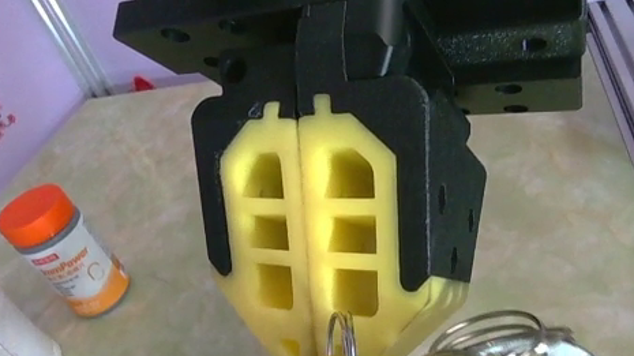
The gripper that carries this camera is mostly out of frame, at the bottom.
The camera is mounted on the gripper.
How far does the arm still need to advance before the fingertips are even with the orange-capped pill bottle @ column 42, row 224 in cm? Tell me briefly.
Approx. 25.2 cm.
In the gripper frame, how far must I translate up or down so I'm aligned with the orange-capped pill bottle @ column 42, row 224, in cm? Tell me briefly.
Move 14.4 cm down.
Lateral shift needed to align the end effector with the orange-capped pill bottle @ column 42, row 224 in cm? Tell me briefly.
It's 22.9 cm to the left.
